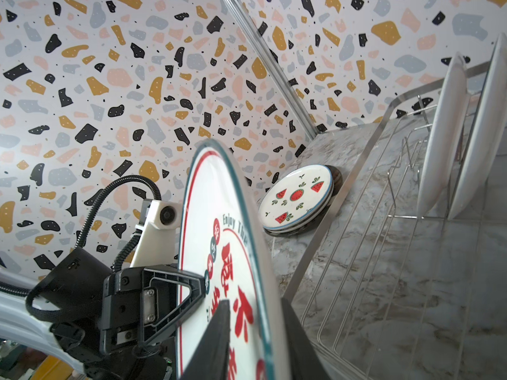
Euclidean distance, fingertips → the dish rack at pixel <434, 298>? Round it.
0.26 m
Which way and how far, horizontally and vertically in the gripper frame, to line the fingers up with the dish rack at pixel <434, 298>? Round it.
right 0.20 m, then down 0.12 m
